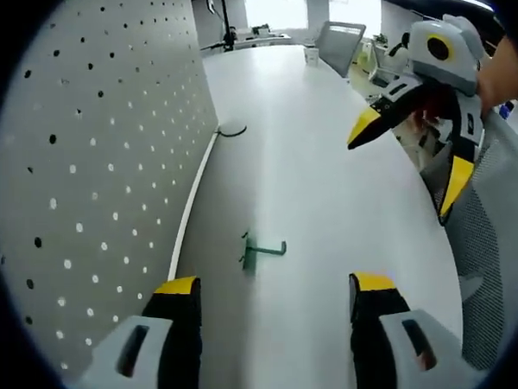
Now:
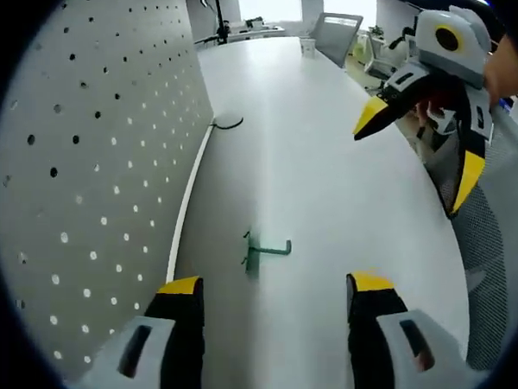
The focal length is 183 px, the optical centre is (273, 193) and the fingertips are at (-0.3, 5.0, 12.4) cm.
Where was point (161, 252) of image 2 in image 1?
[165, 250]
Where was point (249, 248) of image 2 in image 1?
[246, 248]
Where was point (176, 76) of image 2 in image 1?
[183, 86]
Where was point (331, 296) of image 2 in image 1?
[325, 295]
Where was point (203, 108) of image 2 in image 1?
[208, 116]
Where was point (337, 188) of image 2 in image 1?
[333, 195]
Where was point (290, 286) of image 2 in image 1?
[285, 284]
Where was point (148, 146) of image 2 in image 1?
[157, 151]
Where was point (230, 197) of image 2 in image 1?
[232, 201]
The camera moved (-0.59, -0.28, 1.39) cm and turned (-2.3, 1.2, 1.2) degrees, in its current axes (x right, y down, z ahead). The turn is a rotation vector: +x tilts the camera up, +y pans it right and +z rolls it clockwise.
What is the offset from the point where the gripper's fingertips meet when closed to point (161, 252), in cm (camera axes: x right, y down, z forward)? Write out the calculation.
In image 1: (165, 250)
Lens distortion: too large to triangulate
Depth by eye ≈ 14.8 cm
Right of the camera ≈ -11.0 cm
Down from the camera ≈ 5.8 cm
Offset = (right, down, depth) - fingertips = (-11.0, 5.8, 14.8) - (-0.3, 5.0, 12.4) = (-10.7, 0.8, 2.4) cm
If I closed now, would that point be between the fingertips? no
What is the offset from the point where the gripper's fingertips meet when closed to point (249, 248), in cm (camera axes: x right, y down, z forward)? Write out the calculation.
In image 1: (246, 248)
Lens distortion: small
Without the rotation = (246, 248) rotated by (2.3, -1.2, -1.2) degrees = (243, 241)
Disparity in y = 241 - 248 = -7 px, too small to triangulate
Depth by eye ≈ 17.1 cm
Right of the camera ≈ -2.3 cm
Down from the camera ≈ 5.4 cm
Offset = (right, down, depth) - fingertips = (-2.3, 5.4, 17.1) - (-0.3, 5.0, 12.4) = (-2.0, 0.4, 4.7) cm
If I closed now, would that point be between the fingertips? no
